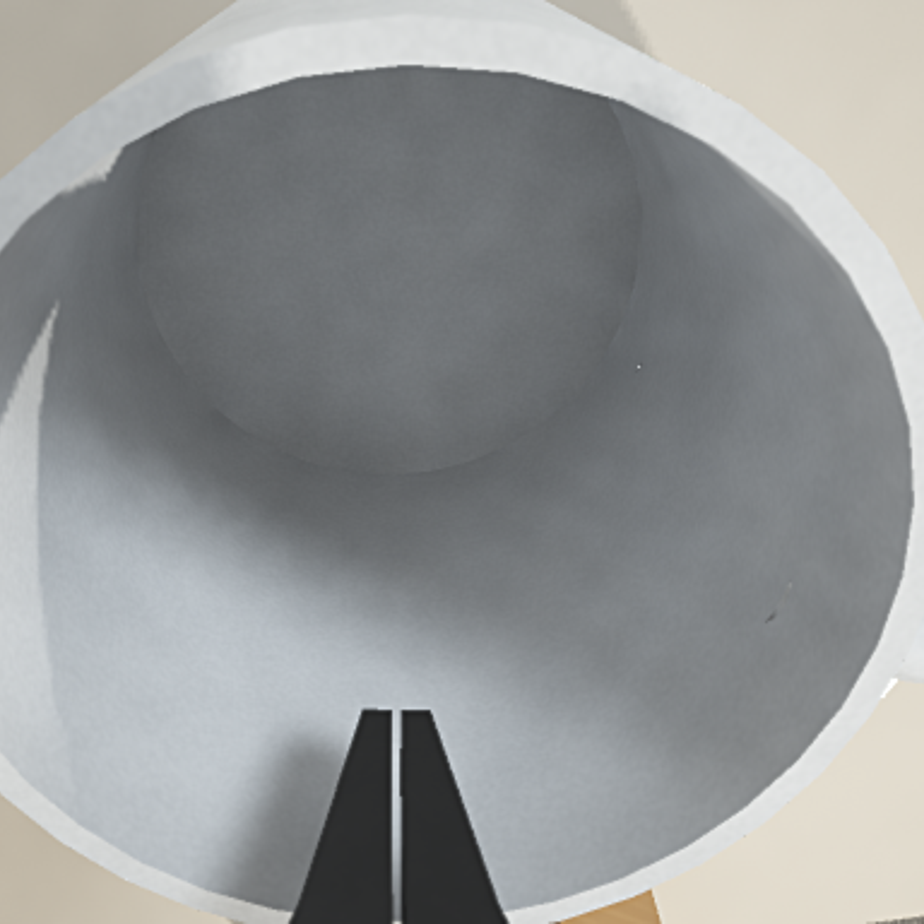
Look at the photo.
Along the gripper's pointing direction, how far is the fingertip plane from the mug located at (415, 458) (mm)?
83 millimeters
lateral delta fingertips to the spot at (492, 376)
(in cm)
Right 1.7 centimeters
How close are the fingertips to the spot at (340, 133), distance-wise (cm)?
9.6 centimeters
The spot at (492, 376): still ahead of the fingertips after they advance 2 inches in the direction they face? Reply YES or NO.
YES
